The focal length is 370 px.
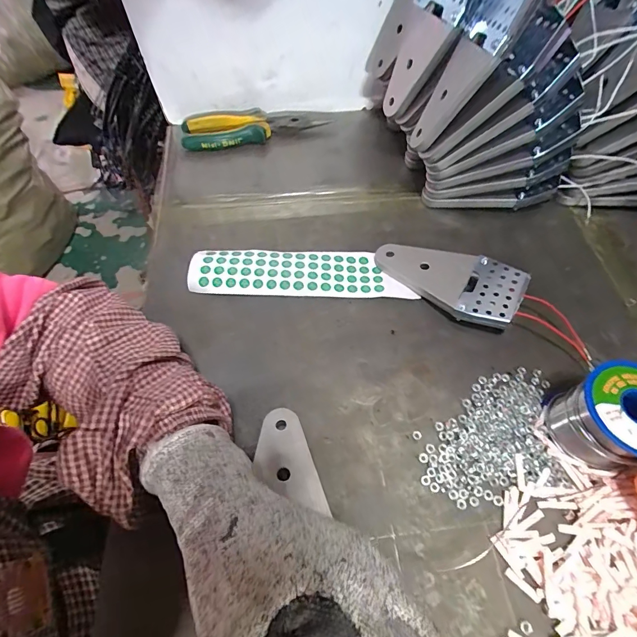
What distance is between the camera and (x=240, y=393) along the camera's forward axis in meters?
0.308

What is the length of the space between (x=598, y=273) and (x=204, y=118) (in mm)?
492

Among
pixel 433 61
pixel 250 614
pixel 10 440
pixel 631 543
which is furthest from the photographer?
pixel 433 61

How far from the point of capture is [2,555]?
22.0 centimetres

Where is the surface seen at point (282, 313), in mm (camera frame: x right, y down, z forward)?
(-33, -4, 342)

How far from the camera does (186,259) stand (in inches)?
14.57

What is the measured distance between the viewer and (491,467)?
0.275m

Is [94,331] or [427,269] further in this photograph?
[427,269]

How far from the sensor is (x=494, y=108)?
1.039ft

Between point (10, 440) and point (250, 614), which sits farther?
point (10, 440)

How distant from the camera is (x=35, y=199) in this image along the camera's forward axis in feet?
3.802

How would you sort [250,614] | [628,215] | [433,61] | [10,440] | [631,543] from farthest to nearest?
[628,215] → [433,61] → [10,440] → [631,543] → [250,614]

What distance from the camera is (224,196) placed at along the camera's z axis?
0.419 m

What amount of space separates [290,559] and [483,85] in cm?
37.0

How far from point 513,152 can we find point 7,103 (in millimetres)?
1350

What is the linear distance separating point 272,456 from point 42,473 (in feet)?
0.937

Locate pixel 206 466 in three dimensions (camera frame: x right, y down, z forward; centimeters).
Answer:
(-6.0, 8.0, 19.7)

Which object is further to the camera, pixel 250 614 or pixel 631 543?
pixel 631 543

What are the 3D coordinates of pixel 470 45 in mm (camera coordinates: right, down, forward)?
(131, -236, 316)

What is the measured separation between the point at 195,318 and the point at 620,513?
360 mm

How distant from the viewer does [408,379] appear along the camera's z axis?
1.031 feet

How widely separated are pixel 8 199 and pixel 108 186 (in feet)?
1.723

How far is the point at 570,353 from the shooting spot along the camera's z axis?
322 millimetres
